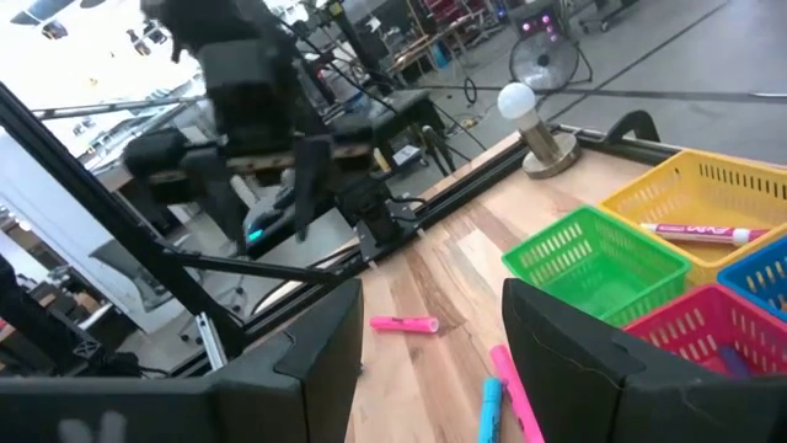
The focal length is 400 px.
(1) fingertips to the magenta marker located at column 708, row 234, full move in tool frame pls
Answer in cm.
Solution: Right 28.4 cm, down 8.4 cm, forward 24.8 cm.
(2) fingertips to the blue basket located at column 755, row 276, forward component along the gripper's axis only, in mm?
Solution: About 157 mm.
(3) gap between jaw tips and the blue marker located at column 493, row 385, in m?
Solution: About 0.304 m.
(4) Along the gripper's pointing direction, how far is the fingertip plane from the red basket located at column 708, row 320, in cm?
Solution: About 15.2 cm.
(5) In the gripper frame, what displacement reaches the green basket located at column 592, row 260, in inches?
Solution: Right 8.2 in, down 5.5 in, forward 12.1 in.
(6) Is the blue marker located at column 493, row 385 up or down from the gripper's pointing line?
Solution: Down.
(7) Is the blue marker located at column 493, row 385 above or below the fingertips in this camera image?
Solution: Below.
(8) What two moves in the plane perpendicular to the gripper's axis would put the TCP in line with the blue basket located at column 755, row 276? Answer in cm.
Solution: Right 24.8 cm, down 8.0 cm.
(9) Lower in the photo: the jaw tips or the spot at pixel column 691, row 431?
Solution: The spot at pixel column 691, row 431.
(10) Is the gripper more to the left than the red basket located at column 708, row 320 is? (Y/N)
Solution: Y.
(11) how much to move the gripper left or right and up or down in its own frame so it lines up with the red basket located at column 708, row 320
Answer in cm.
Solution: Right 22.1 cm, down 11.4 cm.
